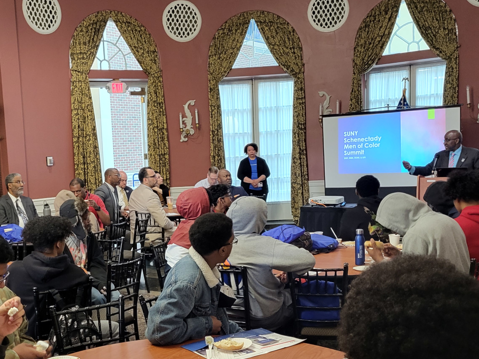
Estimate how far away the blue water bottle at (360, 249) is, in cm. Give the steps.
Edges: (359, 228), (359, 266)
Actual span ≈ 26.7 cm
Span in pixels = 266 − 228 = 38 px
Focal length ≈ 580 px
Distance = focal length × actual span / span in pixels = 580 × 26.7 / 38 = 407.5 cm
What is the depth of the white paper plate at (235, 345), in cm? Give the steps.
Edges: (213, 344), (251, 344)
Actual span ≈ 16.7 cm
Span in pixels = 251 − 213 = 38 px
Distance = focal length × actual span / span in pixels = 580 × 16.7 / 38 = 254.9 cm
